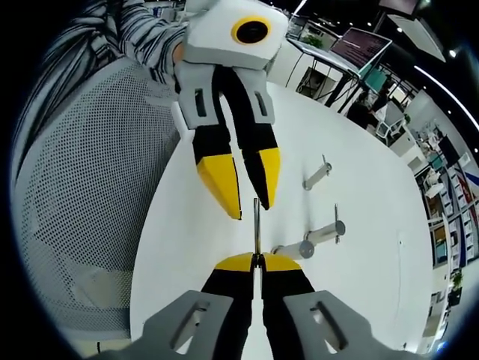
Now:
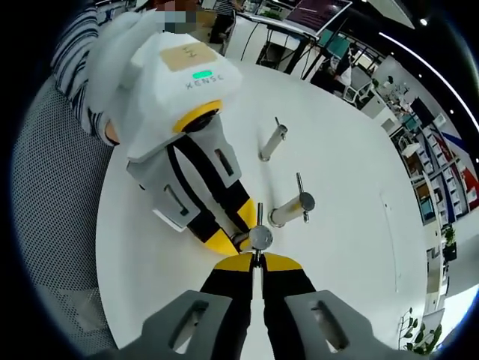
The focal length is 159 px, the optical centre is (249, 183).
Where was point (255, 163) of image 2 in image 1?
[298, 190]
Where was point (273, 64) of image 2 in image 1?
[313, 91]
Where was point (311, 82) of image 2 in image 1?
[348, 116]
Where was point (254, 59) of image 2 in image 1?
[296, 84]
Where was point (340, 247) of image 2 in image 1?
[356, 273]
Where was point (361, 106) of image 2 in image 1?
[392, 141]
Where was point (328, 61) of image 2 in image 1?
[365, 94]
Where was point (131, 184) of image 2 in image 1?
[190, 188]
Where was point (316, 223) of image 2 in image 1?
[339, 249]
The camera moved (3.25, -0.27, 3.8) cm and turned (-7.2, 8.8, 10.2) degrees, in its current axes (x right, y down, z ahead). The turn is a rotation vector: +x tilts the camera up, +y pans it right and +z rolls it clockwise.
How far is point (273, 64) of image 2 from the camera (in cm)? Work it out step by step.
In image 1: (313, 91)
Lens distortion: too large to triangulate
Depth by eye ≈ 196.1 cm
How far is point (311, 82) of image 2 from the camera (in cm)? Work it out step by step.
In image 1: (348, 116)
Lens distortion: too large to triangulate
Depth by eye ≈ 179.3 cm
